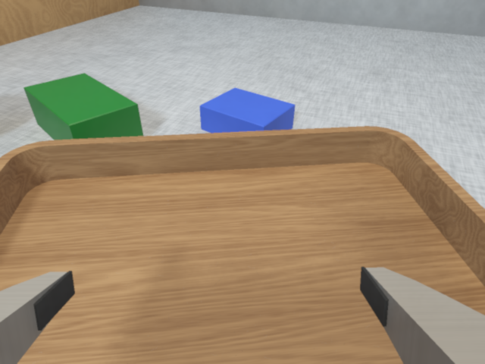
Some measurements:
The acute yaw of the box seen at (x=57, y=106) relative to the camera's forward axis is 45 degrees.
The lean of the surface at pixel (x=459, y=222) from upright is 0 degrees.
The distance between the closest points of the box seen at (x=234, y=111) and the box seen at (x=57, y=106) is 6.2 cm.
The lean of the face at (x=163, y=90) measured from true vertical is 90 degrees.
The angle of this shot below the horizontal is 37 degrees.
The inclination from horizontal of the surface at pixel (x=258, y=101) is 0 degrees.
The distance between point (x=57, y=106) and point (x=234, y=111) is 16.6 cm.
